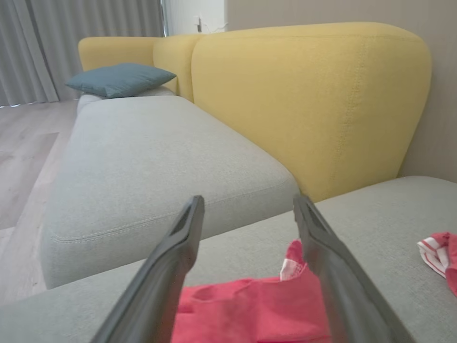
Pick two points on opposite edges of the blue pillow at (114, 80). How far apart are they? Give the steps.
Real size ~ 65.1 cm
Edge pixels: (66, 84), (176, 76)
Size in pixels = sqrt((176 - 66)**2 + (84 - 76)**2) = 110 px
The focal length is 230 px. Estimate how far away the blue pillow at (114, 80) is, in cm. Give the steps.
Depth = focal length * real size / size in pixels = 230 * 65.1 / 110 = 136.1 cm
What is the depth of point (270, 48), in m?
0.68
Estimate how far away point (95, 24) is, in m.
2.59
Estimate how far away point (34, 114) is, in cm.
221.1
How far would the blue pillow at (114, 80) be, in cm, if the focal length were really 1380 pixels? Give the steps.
Depth = focal length * real size / size in pixels = 1380 * 65.1 / 110 = 816.7 cm
